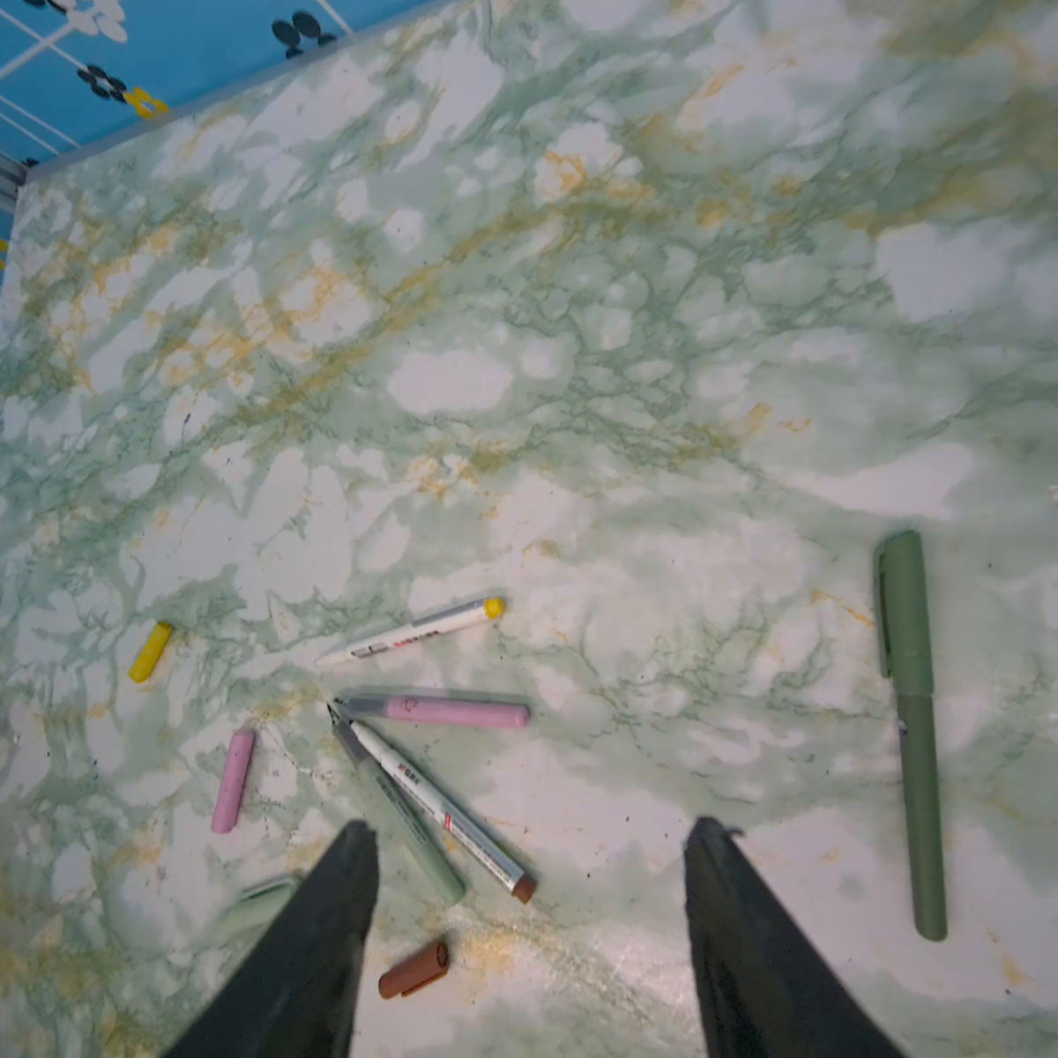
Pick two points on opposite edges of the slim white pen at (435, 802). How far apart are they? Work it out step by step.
Real size ~ 12.5 cm
Opposite edges: (352, 722), (532, 895)
Size in the image = sqrt((532 - 352)**2 + (895 - 722)**2) = 250 px
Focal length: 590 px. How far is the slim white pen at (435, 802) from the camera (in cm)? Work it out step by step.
Distance from the camera = focal length * real size / size in the image = 590 * 12.5 / 250 = 29.5 cm
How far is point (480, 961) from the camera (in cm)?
28.5
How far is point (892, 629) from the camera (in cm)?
22.9
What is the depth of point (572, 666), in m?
0.29
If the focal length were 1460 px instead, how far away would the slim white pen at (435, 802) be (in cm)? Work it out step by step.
Distance from the camera = focal length * real size / size in the image = 1460 * 12.5 / 250 = 73.0 cm
